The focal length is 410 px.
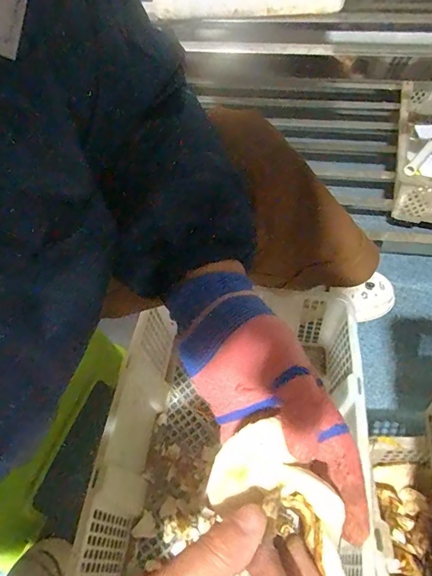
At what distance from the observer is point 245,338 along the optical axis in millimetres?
256

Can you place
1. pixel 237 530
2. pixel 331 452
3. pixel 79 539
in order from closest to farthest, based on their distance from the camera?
pixel 237 530 < pixel 331 452 < pixel 79 539

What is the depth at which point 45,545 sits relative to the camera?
62.3 cm

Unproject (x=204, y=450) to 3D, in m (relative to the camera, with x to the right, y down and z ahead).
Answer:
(-0.019, 0.268, 0.710)

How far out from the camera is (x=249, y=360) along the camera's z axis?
25.6 centimetres

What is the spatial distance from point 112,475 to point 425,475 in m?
0.446

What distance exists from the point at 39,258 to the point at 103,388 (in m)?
0.566

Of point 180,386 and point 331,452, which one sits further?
point 180,386

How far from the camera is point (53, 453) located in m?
0.668

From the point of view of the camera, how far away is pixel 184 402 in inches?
29.95

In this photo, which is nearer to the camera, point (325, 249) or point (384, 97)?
point (325, 249)

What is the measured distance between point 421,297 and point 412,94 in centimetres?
53.0

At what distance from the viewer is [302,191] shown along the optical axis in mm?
485

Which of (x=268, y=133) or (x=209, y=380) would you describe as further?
(x=268, y=133)

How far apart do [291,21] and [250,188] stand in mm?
317

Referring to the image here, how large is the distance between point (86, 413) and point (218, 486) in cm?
53.6

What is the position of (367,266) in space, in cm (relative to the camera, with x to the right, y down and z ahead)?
(20.4, -3.0, 55.6)

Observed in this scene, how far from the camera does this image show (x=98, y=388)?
28.89 inches

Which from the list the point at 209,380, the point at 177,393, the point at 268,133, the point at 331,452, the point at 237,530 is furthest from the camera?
the point at 177,393

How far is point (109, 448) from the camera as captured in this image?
1.958 feet

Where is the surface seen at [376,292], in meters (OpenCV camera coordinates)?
(0.312, 0.007, 0.805)

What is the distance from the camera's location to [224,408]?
0.287 m

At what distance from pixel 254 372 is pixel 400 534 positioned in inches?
18.09
